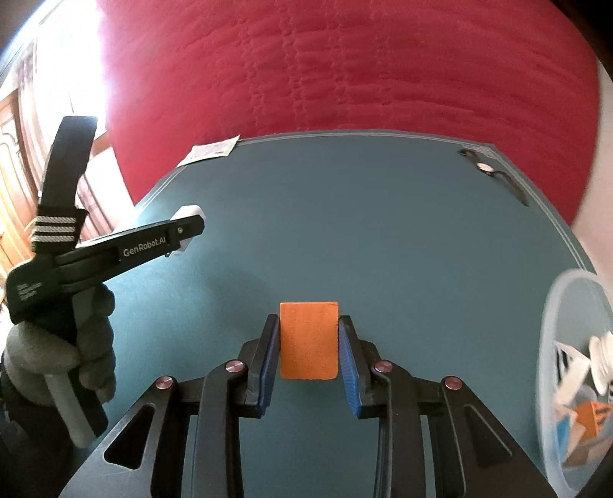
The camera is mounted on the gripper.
Input: What's the distance from my viewpoint to the spot at pixel x=222, y=140? Answer in a sentence.
Output: Its depth is about 54.0 cm.
Input: In this picture, how far from the camera is the spot at pixel x=293, y=66? Answer in a sentence.
Output: I'd estimate 39.2 cm.
Input: Guess how far the spot at pixel x=229, y=297 is from the lens. Tell me briefly.
Output: Approximately 19.8 cm.
Input: Pick the nearer of the spot at pixel x=419, y=118 and the spot at pixel x=259, y=426. Answer in a sentence.
Output: That would be the spot at pixel x=259, y=426.
Input: What is the depth value of the spot at pixel x=318, y=284? Tell me briefly.
Output: 19.6 cm from the camera.
Input: Depth estimate for the spot at pixel x=470, y=288, please. Answer in a sentence.
Output: It's about 17.0 cm away.
